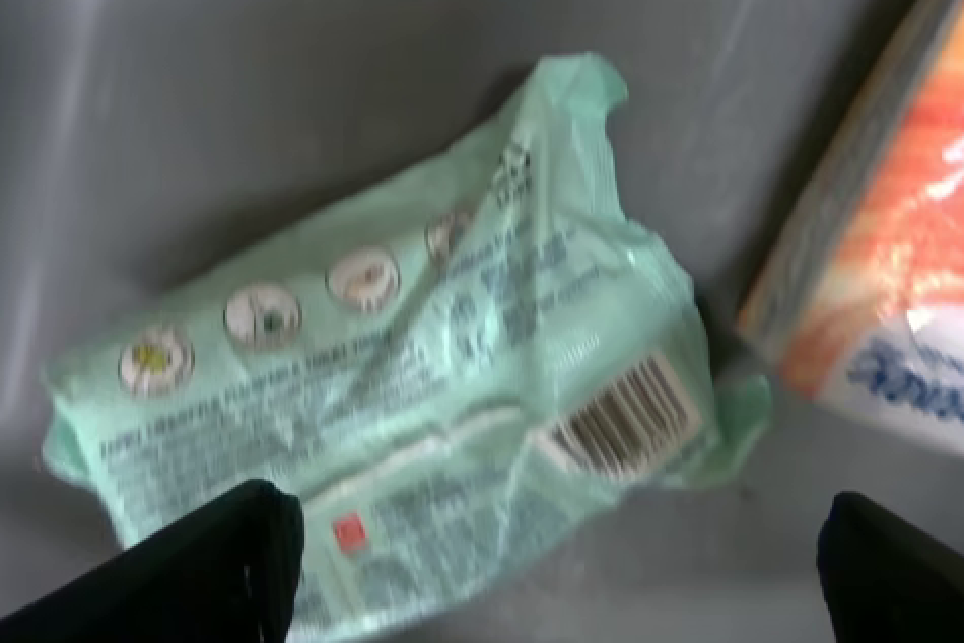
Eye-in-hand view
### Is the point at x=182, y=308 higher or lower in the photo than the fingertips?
higher

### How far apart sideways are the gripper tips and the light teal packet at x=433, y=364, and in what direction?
20 millimeters to the left

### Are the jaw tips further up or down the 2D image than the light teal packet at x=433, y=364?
down

